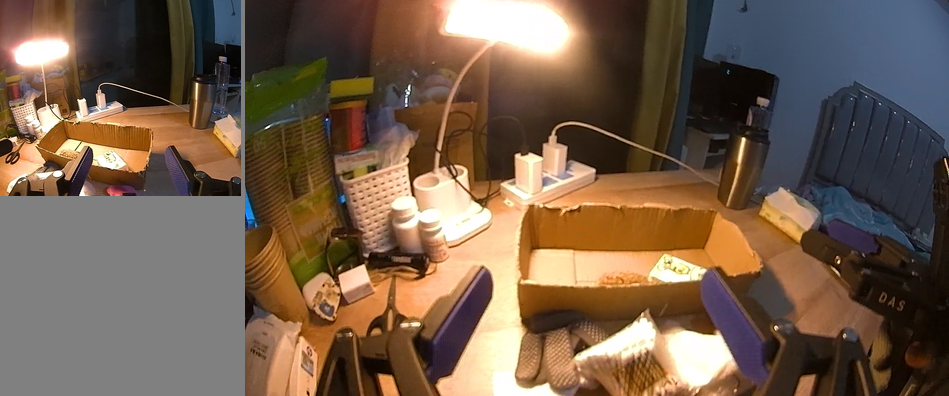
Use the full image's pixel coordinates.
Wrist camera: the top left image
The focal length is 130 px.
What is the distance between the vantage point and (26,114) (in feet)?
1.32

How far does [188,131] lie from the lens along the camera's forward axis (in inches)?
14.35

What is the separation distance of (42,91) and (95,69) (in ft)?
1.37

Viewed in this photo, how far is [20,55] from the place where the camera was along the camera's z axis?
0.26 metres

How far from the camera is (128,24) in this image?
83.4 centimetres

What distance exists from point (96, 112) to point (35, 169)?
30.9cm

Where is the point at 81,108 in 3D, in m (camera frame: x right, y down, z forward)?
(-0.140, 0.036, 0.468)

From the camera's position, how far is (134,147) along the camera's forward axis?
311 mm

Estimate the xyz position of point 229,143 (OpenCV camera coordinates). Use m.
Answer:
(0.277, 0.108, 0.237)

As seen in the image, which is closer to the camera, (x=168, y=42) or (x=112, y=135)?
(x=112, y=135)

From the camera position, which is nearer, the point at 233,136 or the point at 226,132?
the point at 233,136

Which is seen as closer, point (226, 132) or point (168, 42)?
point (226, 132)

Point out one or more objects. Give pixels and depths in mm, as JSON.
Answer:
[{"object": "wooden table", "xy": [174, 127], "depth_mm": 402}, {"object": "yellow tissue pack", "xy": [232, 135], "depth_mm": 234}]

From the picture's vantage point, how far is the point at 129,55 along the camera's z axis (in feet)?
2.90

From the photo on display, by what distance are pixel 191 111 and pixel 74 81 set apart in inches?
20.47

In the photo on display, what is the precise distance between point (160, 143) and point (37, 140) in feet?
1.33

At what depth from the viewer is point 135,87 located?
0.95 metres

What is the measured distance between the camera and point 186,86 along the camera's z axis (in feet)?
3.05
